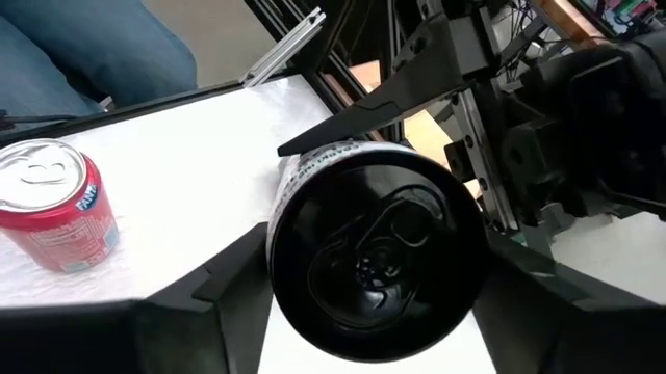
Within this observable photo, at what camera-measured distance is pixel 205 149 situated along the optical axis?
413 millimetres

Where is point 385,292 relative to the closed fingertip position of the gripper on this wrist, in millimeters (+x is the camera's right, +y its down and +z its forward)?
(4, 9, -20)

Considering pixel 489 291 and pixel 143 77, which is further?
pixel 143 77

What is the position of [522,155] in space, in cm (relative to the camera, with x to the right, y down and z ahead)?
(7.2, -1.2, 12.7)

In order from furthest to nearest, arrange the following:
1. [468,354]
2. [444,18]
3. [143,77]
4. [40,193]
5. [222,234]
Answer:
[143,77]
[468,354]
[222,234]
[40,193]
[444,18]

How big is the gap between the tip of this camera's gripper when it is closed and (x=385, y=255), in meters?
0.02

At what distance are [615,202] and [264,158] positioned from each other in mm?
375

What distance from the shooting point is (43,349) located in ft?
0.11

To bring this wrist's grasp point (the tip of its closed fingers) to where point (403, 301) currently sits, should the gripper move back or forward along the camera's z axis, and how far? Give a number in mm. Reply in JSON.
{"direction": "back", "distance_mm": 19}

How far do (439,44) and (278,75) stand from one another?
436 millimetres

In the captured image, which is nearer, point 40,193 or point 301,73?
point 40,193

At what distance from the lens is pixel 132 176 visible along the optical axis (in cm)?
36.3

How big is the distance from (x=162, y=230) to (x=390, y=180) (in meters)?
0.33

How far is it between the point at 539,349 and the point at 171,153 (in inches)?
15.93

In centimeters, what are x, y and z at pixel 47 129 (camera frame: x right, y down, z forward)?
(-29.9, -6.1, 35.0)

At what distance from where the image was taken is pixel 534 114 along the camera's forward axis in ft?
0.42

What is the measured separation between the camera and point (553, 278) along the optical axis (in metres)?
0.07

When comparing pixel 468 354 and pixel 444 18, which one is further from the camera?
pixel 468 354

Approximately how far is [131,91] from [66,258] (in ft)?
1.05

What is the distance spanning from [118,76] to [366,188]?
54.6 centimetres

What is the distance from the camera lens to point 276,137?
1.522 feet

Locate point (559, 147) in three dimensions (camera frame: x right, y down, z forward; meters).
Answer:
(0.082, -0.015, 0.120)

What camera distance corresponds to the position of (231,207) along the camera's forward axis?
1.277ft

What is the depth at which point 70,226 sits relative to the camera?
23.4 cm

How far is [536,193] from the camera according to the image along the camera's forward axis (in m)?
0.13

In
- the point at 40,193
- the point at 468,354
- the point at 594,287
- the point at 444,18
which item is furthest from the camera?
the point at 468,354

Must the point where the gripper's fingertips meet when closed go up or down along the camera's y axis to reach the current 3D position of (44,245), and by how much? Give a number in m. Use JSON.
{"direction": "down", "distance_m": 0.024}
